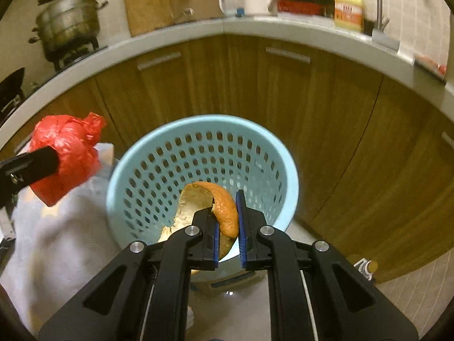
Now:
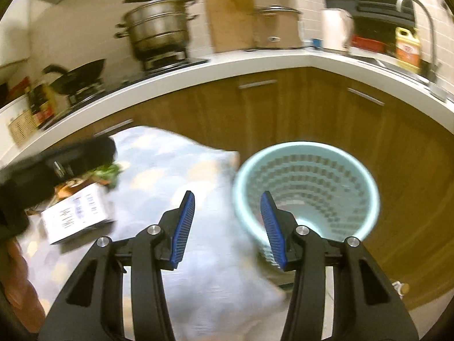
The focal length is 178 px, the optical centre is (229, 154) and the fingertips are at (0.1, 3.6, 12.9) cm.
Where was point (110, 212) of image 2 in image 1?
[10, 230]
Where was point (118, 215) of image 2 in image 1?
[16, 233]
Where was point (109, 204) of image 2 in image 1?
[11, 222]
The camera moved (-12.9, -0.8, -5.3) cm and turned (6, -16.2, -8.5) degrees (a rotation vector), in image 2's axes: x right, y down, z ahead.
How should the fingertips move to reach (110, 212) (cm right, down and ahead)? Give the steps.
Match in image 1: (10, 230)
Lens distortion: too large to triangulate
Depth: about 20.8 cm
Right of the camera: about -17.4 cm
Down from the camera: about 8.6 cm
From the fingertips = (right, down, depth) - fingertips = (-17.4, 8.6, 20.8) - (0.1, 3.6, 12.9) = (-17.5, 5.0, 7.9) cm
Between the fingers? no
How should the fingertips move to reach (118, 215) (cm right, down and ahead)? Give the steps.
Match in image 1: (16, 233)
Lens distortion: too large to triangulate
Depth: about 21.4 cm
Right of the camera: about -16.4 cm
Down from the camera: about 9.1 cm
From the fingertips = (right, down, depth) - fingertips = (-16.4, 9.1, 21.4) - (0.1, 3.6, 12.9) = (-16.5, 5.5, 8.5) cm
Between the fingers? no
